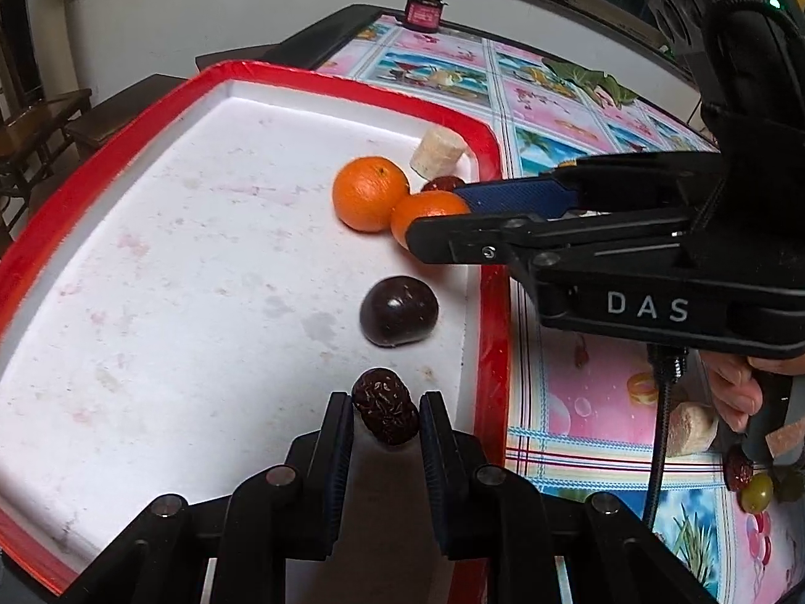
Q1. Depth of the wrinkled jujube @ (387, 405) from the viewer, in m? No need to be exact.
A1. 0.12 m

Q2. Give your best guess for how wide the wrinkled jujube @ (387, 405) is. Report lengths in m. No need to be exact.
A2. 0.02 m

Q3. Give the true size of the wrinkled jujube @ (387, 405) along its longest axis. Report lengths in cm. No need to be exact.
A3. 3 cm

